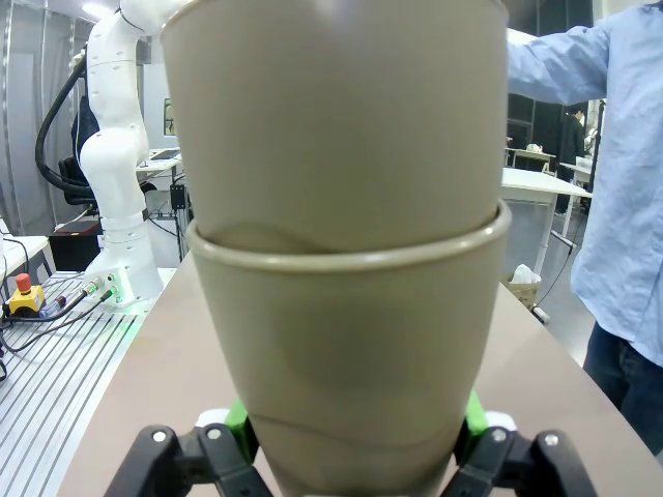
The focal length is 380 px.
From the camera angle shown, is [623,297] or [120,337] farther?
[120,337]

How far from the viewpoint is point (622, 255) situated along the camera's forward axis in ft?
1.501

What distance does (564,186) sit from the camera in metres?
1.876

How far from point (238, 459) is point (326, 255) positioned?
5.8 cm

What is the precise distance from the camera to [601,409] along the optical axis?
340 mm

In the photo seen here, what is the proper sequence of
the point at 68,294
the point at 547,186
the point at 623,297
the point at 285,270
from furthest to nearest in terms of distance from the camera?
the point at 547,186
the point at 68,294
the point at 623,297
the point at 285,270

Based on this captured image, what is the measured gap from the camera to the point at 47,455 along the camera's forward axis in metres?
0.378

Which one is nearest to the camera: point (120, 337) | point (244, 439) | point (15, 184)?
point (244, 439)

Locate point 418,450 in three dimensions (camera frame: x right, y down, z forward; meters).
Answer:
(0.022, 0.049, 0.085)

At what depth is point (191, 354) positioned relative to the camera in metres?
0.437

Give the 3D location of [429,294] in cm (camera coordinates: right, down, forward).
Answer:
(1.7, 0.6, 6.3)

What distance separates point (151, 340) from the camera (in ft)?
1.494

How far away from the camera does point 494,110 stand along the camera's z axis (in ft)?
0.192

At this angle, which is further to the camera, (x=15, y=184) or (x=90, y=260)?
(x=15, y=184)

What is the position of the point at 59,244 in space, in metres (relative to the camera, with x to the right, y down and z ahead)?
(-1.698, -0.094, 1.882)

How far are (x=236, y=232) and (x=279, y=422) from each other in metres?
0.048

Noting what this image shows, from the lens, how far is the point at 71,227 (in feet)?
6.984

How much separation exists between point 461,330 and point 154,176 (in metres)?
2.642

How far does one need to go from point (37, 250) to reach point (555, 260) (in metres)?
4.001

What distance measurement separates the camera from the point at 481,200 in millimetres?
64

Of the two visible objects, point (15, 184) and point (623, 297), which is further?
point (15, 184)

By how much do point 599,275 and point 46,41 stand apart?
4.891 meters

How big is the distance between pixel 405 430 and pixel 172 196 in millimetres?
2561
